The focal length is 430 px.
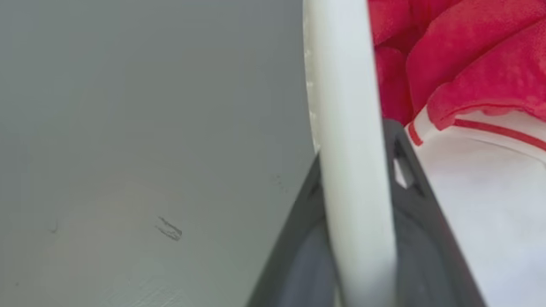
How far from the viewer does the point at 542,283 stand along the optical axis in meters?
0.163

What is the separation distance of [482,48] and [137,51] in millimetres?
246

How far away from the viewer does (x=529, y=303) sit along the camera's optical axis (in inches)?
6.40

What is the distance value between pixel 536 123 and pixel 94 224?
28.3cm

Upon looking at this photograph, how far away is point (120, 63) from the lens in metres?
0.322

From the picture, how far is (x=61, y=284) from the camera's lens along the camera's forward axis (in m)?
0.322

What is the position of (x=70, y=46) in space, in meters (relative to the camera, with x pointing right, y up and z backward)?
(-0.147, 0.080, -0.336)

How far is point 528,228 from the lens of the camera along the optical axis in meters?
0.160

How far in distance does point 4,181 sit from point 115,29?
12.9 cm

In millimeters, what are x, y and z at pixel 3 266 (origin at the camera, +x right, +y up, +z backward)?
(-178, -75, -324)

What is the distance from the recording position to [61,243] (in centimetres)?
32.1

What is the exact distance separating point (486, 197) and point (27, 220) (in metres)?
0.298

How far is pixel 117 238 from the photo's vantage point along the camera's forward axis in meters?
0.318

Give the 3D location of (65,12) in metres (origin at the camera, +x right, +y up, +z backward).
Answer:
(-0.153, 0.106, -0.338)

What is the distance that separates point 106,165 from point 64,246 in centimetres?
6.1

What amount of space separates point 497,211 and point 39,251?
29.5 centimetres

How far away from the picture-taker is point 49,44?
33.9 cm

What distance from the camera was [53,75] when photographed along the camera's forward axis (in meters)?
0.335
